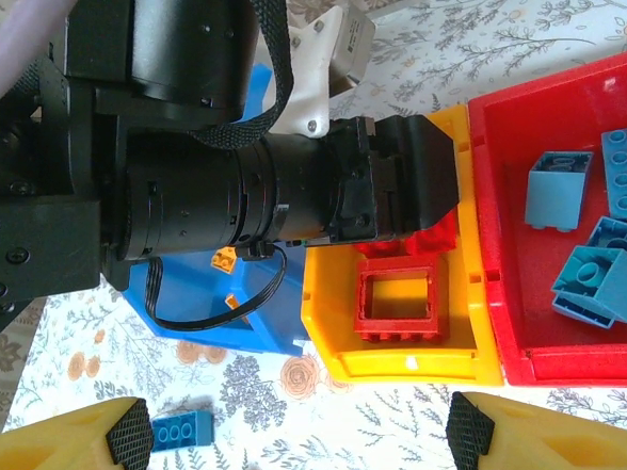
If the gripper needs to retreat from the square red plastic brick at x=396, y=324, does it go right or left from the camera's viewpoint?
left
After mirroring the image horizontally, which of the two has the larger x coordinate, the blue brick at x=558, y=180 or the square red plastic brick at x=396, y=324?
the square red plastic brick
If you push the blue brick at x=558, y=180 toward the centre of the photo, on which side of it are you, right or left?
right
